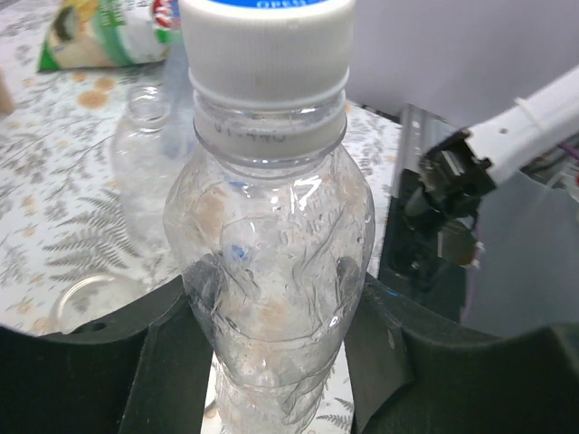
Which would the camera see as farther away: point (x=398, y=195) or point (x=517, y=143)?
Answer:
Point (x=398, y=195)
Identify the one closer to the camera: point (x=403, y=192) or point (x=322, y=262).
Answer:
Point (x=322, y=262)
From the camera, how far is point (x=48, y=108)? Measure in cm. No need to be exact.
Answer:
49 cm
Point (x=363, y=155) — depth? Measure in cm. No need to be exact.
Answer:
60 cm
How far into the scene is point (x=134, y=46), counting from the camera? Measure in cm. No need to be exact.
Answer:
52 cm
